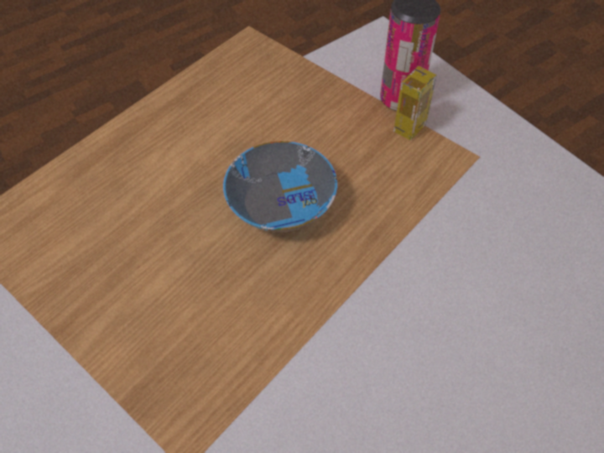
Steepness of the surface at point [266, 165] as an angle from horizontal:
52°
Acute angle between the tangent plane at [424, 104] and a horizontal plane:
90°
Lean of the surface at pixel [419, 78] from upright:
90°
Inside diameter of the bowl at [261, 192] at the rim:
115 millimeters
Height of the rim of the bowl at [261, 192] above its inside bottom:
29 millimeters
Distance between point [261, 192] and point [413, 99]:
197 millimeters
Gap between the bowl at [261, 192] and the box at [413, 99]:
111 millimeters
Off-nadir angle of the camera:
35°
